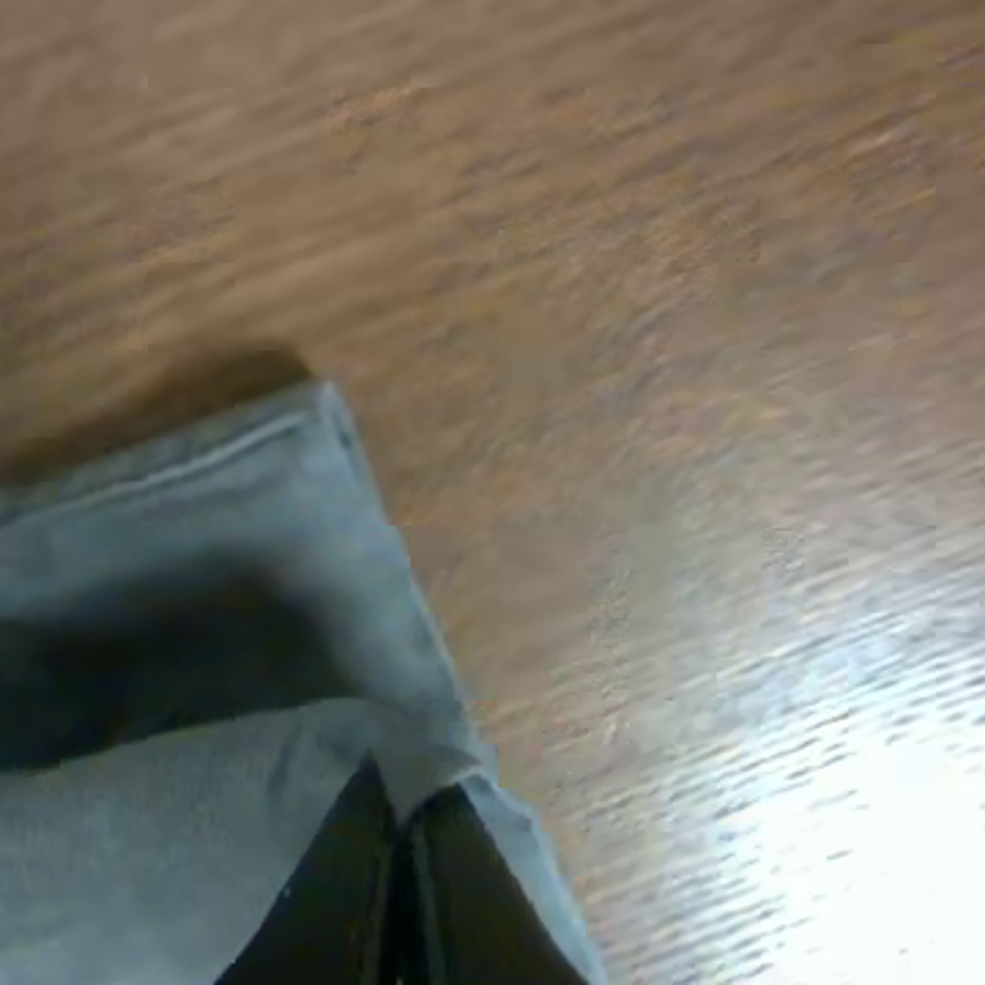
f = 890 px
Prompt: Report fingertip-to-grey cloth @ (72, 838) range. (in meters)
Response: Looks like 0.077 m.

